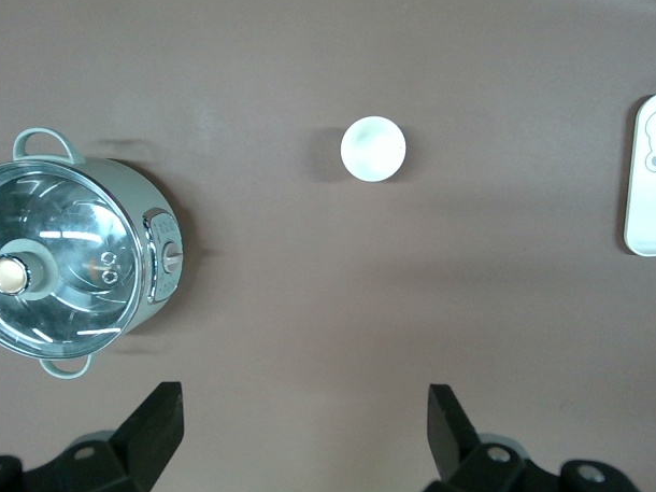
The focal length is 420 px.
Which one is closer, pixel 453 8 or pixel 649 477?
pixel 453 8

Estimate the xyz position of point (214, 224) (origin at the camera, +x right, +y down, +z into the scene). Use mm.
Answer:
(-165, -31, 608)

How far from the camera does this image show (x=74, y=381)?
664mm

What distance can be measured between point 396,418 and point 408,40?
1.816 feet

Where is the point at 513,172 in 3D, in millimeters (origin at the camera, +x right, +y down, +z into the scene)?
(259, -102, 578)

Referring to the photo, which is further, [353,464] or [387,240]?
[353,464]

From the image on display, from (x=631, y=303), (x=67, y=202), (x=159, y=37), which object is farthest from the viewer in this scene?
(x=631, y=303)

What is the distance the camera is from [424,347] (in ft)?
2.062

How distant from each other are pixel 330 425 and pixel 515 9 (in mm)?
653

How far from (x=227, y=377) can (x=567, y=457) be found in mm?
553

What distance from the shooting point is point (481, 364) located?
630mm

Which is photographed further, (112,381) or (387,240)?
(112,381)

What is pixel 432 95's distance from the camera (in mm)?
564

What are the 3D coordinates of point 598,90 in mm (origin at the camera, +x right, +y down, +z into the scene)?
(364, -209, 555)

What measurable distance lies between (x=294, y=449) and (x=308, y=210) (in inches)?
15.23

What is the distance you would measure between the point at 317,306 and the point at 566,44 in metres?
0.492

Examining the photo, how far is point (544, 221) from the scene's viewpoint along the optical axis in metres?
0.588

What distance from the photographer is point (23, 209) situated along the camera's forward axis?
1.674 feet

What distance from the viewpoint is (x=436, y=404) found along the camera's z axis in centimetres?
13.8

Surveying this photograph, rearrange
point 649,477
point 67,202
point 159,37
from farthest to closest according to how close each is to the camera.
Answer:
point 649,477
point 159,37
point 67,202

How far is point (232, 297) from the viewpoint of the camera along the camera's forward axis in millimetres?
627

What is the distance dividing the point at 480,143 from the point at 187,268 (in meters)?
0.457

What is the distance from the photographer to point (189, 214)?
1.992ft
